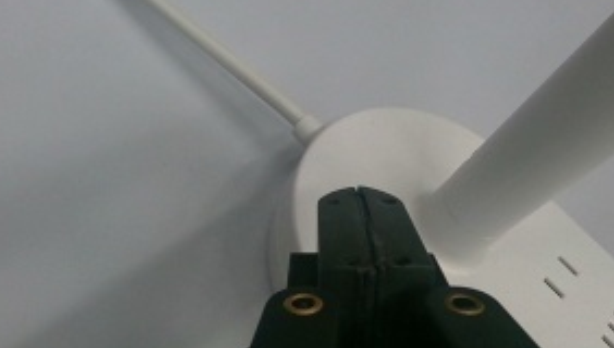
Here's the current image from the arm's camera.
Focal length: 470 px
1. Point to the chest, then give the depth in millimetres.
I don't see the chest anywhere in the frame.
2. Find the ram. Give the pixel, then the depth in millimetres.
I don't see the ram anywhere in the frame.
